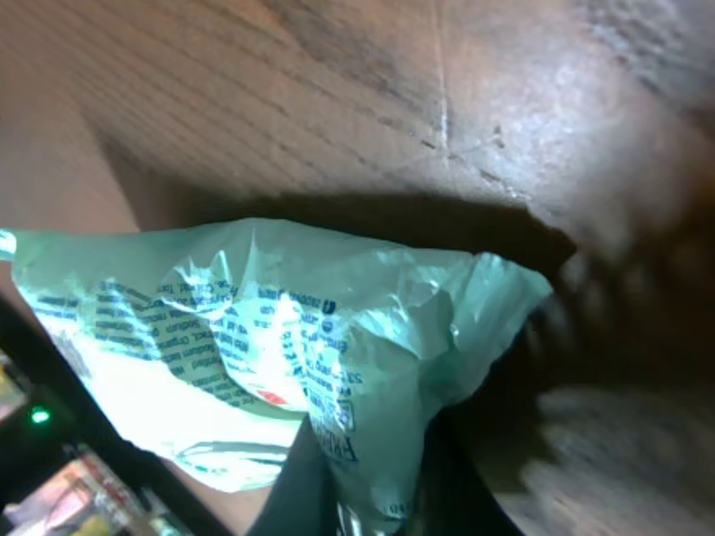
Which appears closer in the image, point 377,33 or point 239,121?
point 377,33

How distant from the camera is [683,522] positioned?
0.070 meters

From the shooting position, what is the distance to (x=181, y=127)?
0.313 feet

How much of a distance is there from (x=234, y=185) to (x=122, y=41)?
3.2cm

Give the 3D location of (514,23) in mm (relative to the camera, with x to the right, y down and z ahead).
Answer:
(14, -22, 47)

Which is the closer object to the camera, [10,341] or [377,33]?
[377,33]

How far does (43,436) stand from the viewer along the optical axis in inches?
16.31

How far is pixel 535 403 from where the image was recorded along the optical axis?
76 mm

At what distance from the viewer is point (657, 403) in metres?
0.061

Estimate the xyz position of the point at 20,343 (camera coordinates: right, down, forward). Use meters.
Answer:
(-0.287, 0.064, 0.450)

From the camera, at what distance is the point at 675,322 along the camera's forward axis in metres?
0.054

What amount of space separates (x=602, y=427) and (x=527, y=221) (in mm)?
32

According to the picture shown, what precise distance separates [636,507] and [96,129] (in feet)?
0.420

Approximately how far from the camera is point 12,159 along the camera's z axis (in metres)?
0.185

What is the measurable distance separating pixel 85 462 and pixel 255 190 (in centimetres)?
42.1

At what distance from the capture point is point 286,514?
6.2 cm

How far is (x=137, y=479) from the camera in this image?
0.403 meters

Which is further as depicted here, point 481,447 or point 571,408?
point 481,447

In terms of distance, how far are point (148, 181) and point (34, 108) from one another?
4.9 centimetres

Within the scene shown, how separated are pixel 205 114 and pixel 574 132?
0.201 feet

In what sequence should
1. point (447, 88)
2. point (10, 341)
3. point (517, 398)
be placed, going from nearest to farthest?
point (447, 88) → point (517, 398) → point (10, 341)

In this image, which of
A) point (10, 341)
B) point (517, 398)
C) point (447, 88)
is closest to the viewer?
point (447, 88)

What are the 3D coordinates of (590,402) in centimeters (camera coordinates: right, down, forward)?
(3.0, 1.7, 6.8)
